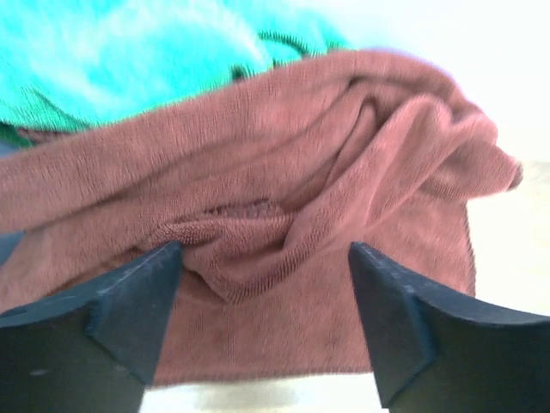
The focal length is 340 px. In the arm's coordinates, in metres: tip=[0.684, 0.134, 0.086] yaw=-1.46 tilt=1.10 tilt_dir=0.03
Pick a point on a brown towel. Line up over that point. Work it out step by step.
Brown towel: at (321, 154)
Spot straight below the gripper: (264, 247)
Gap right in the picture: about 0.028 m
Gap up in the picture: about 0.046 m
Picture right, in the arm's axes = (cos(yaw), sin(yaw)) = (cos(-1.46), sin(-1.46)) = (0.111, -0.994)
Picture up, in the arm's axes = (-sin(yaw), cos(yaw)) = (0.994, 0.111)
Move = gap right * picture right + gap up * picture up = 0.028 * (0.111, -0.994) + 0.046 * (0.994, 0.111) = (0.049, -0.023) m
New position = tip + move = (0.684, 0.134) + (0.049, -0.023) = (0.733, 0.111) m
Distance to move = sqrt(0.049^2 + (-0.023)^2) = 0.054 m
Already lined up (within 0.02 m)? 0.054 >= 0.02, so no
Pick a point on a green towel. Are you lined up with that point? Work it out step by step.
Green towel: at (90, 64)
Spot straight below the gripper: (264, 247)
Gap right in the picture: about -0.072 m
Gap up in the picture: about 0.070 m
Picture right, in the arm's axes = (cos(yaw), sin(yaw)) = (cos(-1.46), sin(-1.46)) = (0.111, -0.994)
Picture up, in the arm's axes = (-sin(yaw), cos(yaw)) = (0.994, 0.111)
Move = gap right * picture right + gap up * picture up = -0.072 * (0.111, -0.994) + 0.070 * (0.994, 0.111) = (0.062, 0.079) m
New position = tip + move = (0.684, 0.134) + (0.062, 0.079) = (0.746, 0.213) m
Distance to move = sqrt(0.062^2 + 0.079^2) = 0.100 m
Lined up (within 0.02 m)? 0.100 >= 0.02, so no
